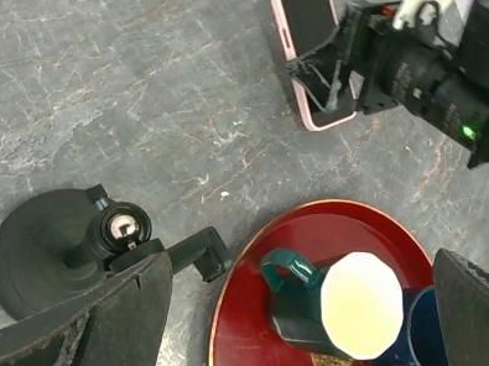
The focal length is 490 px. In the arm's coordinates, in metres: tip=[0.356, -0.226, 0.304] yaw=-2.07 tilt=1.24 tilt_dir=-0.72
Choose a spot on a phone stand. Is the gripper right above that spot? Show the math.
Phone stand: at (60, 244)
Where the gripper would land: (112, 314)
Gap right in the image ≈ -0.046 m
Gap up in the image ≈ 0.049 m
Image right, in the arm's axes = (cos(yaw), sin(yaw)) = (cos(-2.07), sin(-2.07)) = (-0.479, -0.878)
Image up, in the arm's axes = (-sin(yaw), cos(yaw)) = (0.878, -0.479)
Move = gap right * image right + gap up * image up = -0.046 * (-0.479, -0.878) + 0.049 * (0.878, -0.479) = (0.065, 0.017) m
Target = tip + move = (0.356, -0.226) + (0.065, 0.017) = (0.421, -0.209) m
Distance to move = sqrt(0.065^2 + 0.017^2) = 0.067 m
Lined up (within 0.02 m)? 0.067 >= 0.02, so no
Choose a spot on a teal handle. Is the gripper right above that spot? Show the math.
Teal handle: at (280, 256)
Where the gripper would land: (112, 314)
Gap right in the image ≈ 0.102 m
Gap up in the image ≈ 0.042 m
Image right, in the arm's axes = (cos(yaw), sin(yaw)) = (cos(-2.07), sin(-2.07)) = (-0.479, -0.878)
Image up, in the arm's axes = (-sin(yaw), cos(yaw)) = (0.878, -0.479)
Move = gap right * image right + gap up * image up = 0.102 * (-0.479, -0.878) + 0.042 * (0.878, -0.479) = (-0.012, -0.110) m
Target = tip + move = (0.356, -0.226) + (-0.012, -0.110) = (0.344, -0.336) m
Distance to move = sqrt((-0.012)^2 + (-0.110)^2) = 0.111 m
Lined up (within 0.02 m)? 0.111 >= 0.02, so no
